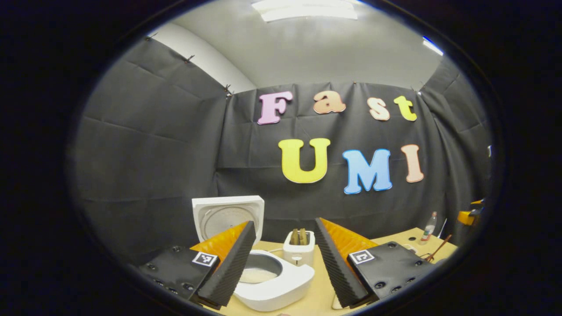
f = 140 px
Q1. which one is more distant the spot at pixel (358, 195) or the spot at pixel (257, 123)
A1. The spot at pixel (257, 123).

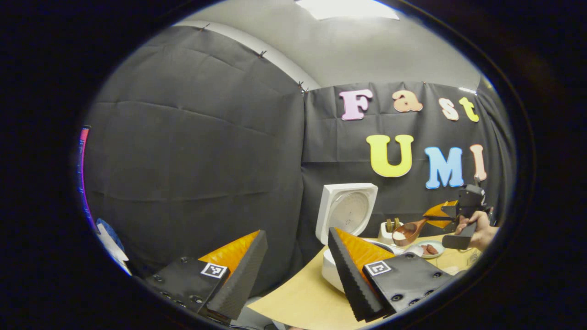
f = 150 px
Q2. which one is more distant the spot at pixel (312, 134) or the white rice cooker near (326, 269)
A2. The spot at pixel (312, 134).

